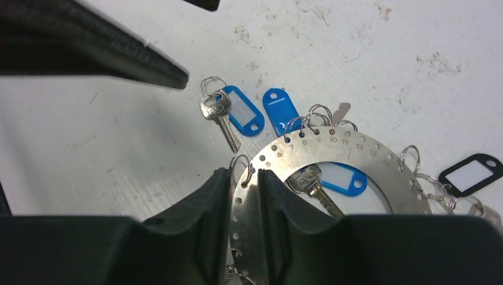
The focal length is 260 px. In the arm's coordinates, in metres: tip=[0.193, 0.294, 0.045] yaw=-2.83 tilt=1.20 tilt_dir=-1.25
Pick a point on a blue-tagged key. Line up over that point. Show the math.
Blue-tagged key: at (282, 112)
Spot straight below the gripper: (246, 183)
Error right in the image ≈ 0.028 m
Error up in the image ≈ 0.057 m
Image right, in the arm's axes = (cos(yaw), sin(yaw)) = (cos(-2.83), sin(-2.83)) = (-0.952, -0.307)
Image up, in the arm's axes = (-sin(yaw), cos(yaw)) = (0.307, -0.952)
Move = error right · image right + error up · image up = 0.028 · (-0.952, -0.307) + 0.057 · (0.307, -0.952) = (-0.009, -0.063) m
Target = tip + move = (0.193, 0.294) + (-0.009, -0.063) = (0.184, 0.231) m
Length of the move = √((-0.009)² + (-0.063)²) = 0.064 m
Lined up before the move (within 0.02 m)? 0.064 ≥ 0.02, so no
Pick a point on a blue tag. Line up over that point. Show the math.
Blue tag: at (247, 117)
Spot straight below the gripper: (246, 183)
Error right in the image ≈ -0.001 m
Error up in the image ≈ 0.054 m
Image right, in the arm's axes = (cos(yaw), sin(yaw)) = (cos(-2.83), sin(-2.83)) = (-0.952, -0.307)
Image up, in the arm's axes = (-sin(yaw), cos(yaw)) = (0.307, -0.952)
Move = error right · image right + error up · image up = -0.001 · (-0.952, -0.307) + 0.054 · (0.307, -0.952) = (0.018, -0.051) m
Target = tip + move = (0.193, 0.294) + (0.018, -0.051) = (0.211, 0.243) m
Length of the move = √(0.018² + (-0.051)²) = 0.054 m
Lined up before the move (within 0.02 m)? 0.054 ≥ 0.02, so no
